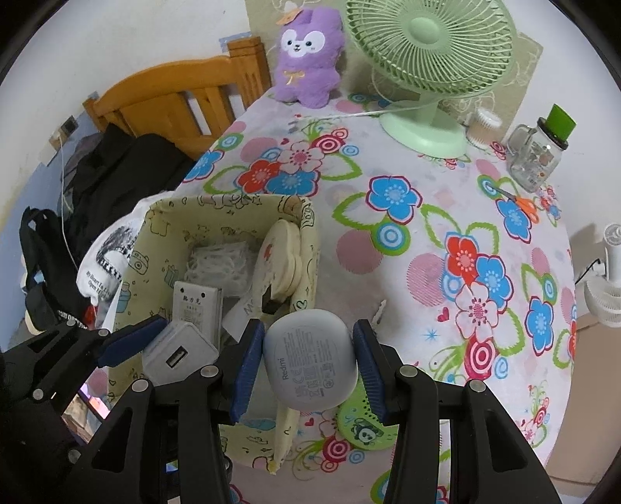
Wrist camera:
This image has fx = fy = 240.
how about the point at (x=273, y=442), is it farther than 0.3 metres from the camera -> nope
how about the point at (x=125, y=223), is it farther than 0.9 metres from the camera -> nope
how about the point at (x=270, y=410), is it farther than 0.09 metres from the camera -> yep
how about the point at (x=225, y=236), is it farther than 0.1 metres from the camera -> yep
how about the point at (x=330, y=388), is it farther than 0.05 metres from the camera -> yep
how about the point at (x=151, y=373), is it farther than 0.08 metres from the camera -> yep
